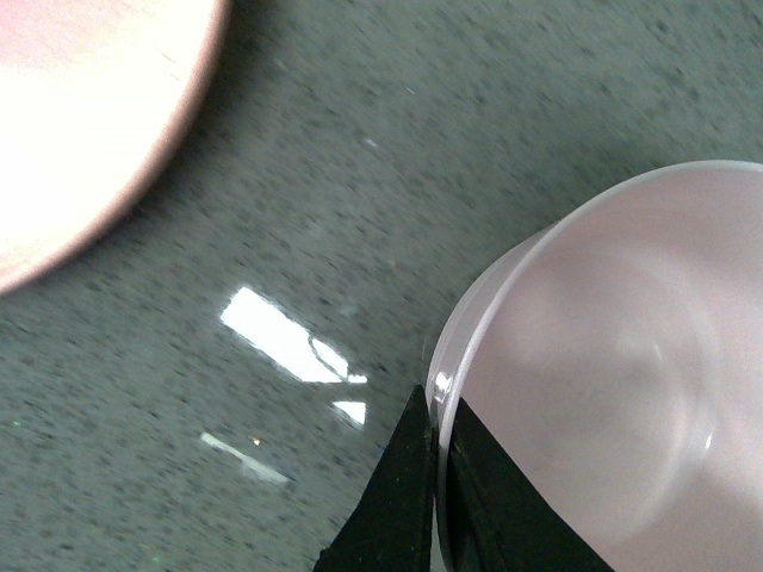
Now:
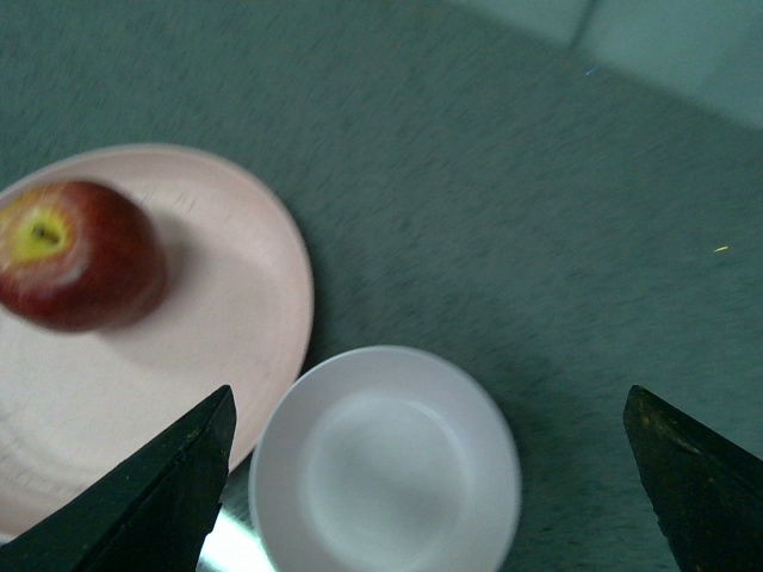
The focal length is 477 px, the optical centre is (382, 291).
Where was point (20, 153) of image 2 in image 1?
out of view
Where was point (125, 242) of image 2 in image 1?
out of view
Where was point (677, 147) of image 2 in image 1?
out of view
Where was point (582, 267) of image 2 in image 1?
out of view
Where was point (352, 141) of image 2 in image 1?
out of view
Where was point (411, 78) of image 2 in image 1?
out of view
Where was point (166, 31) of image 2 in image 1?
out of view
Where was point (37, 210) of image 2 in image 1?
out of view
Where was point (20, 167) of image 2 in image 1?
out of view
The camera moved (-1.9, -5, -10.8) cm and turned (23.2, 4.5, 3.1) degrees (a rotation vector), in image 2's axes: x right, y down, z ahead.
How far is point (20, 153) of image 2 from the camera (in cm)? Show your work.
In image 1: out of view, so can't triangulate
Depth by eye ≈ 34.5 cm
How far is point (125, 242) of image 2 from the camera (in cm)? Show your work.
In image 1: out of view, so can't triangulate
Depth by eye ≈ 23.9 cm
